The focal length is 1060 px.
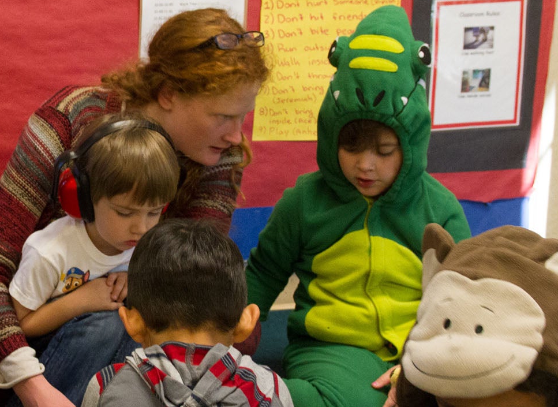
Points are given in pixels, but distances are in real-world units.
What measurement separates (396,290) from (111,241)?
25.4 inches

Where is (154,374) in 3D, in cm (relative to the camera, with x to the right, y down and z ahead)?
(-15, 20, 125)

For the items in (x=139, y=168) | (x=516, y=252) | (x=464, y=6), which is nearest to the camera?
(x=516, y=252)

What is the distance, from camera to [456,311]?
1197 millimetres

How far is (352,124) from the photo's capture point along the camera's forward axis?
2150 millimetres

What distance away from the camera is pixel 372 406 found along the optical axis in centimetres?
212

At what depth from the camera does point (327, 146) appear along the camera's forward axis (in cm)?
221

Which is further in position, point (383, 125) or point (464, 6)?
point (464, 6)

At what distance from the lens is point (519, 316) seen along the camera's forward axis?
117 centimetres

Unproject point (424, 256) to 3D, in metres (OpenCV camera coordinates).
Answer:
(0.18, 0.07, 1.35)

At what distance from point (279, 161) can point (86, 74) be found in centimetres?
55

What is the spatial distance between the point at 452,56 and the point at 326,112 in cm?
80

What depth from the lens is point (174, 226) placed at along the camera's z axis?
1364 mm

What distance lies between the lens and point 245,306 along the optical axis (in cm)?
137

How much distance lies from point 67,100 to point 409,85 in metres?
0.68

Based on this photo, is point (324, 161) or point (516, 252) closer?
point (516, 252)

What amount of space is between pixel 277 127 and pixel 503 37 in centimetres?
67

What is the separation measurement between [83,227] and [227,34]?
46 cm

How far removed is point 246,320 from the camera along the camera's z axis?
1361mm

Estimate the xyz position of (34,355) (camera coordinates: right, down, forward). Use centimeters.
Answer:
(-46, 29, 196)

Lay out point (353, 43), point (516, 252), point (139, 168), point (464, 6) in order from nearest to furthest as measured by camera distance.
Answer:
point (516, 252) < point (139, 168) < point (353, 43) < point (464, 6)

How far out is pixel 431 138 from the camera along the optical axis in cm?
288

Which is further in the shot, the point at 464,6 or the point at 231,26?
the point at 464,6
